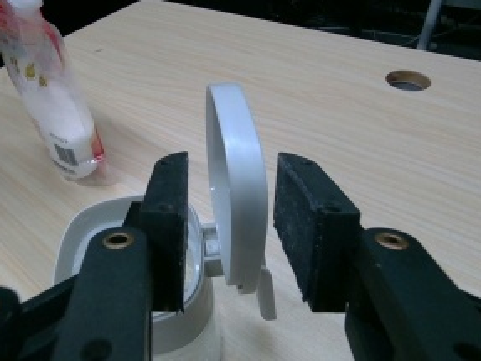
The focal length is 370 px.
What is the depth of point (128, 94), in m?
0.487
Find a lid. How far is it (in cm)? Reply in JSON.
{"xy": [237, 163], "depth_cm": 11.8}
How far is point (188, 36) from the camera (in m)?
0.599
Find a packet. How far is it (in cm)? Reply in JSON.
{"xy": [27, 37], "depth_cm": 27.1}
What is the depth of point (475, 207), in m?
0.299
